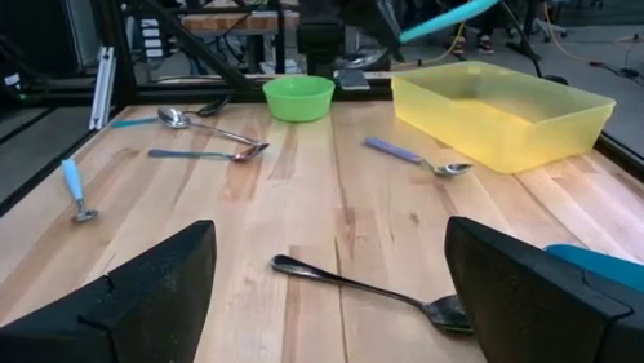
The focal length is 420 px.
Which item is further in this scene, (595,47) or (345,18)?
(595,47)

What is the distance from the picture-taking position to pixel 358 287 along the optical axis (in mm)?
353

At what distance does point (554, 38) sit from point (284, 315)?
16.594 ft

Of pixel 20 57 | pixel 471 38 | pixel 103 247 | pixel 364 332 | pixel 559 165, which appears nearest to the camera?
pixel 364 332

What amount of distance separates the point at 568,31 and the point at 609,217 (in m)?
4.925

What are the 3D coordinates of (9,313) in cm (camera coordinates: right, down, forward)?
(-25.2, 10.7, 32.7)

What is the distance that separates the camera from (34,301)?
338mm

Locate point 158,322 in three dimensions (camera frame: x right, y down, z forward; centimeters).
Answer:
(-2.9, 2.5, 7.2)

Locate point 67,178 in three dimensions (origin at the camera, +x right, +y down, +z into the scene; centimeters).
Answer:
(-30.9, -0.3, 49.4)

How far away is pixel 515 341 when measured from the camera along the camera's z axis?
8.6 cm

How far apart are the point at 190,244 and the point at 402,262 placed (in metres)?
0.316

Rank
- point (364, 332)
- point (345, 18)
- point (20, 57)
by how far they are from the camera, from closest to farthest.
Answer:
point (364, 332) < point (345, 18) < point (20, 57)

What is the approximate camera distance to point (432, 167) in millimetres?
539

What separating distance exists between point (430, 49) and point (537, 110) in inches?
145.48

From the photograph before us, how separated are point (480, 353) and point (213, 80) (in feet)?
2.171

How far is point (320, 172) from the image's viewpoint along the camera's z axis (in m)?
0.529

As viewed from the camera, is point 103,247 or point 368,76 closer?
point 103,247

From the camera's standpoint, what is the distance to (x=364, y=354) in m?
0.299

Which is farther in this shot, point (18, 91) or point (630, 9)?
point (630, 9)

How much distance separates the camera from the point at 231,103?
0.751 metres

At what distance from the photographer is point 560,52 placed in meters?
4.311

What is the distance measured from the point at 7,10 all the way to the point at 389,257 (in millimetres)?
838

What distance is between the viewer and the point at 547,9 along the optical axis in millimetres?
4380
